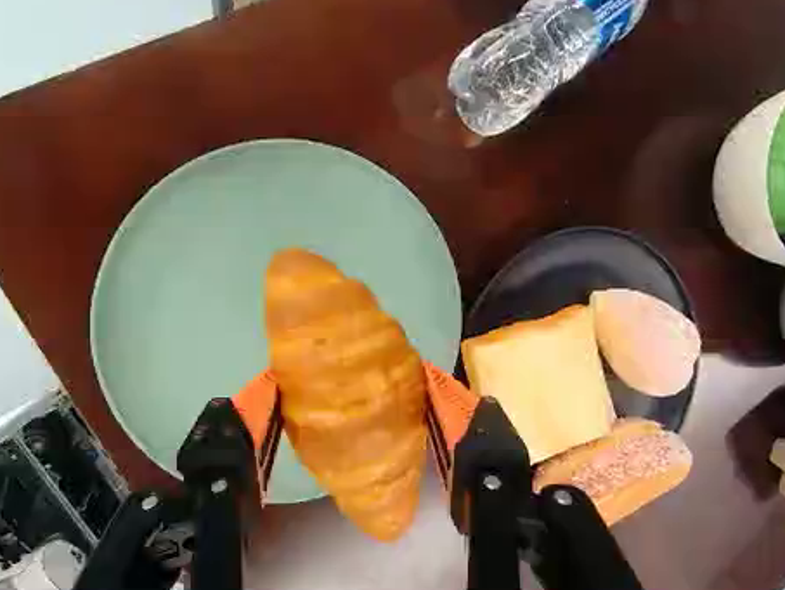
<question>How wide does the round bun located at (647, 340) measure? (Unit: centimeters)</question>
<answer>9.2 cm</answer>
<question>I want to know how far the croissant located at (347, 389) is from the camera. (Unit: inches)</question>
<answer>6.3 in</answer>
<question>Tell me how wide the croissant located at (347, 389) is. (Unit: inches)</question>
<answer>2.3 in</answer>
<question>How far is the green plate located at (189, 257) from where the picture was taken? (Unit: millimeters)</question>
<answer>282 mm</answer>
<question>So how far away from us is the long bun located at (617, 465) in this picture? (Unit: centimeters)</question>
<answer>32.9 cm</answer>
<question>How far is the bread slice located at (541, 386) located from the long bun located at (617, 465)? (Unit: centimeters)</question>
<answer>9.1 cm</answer>
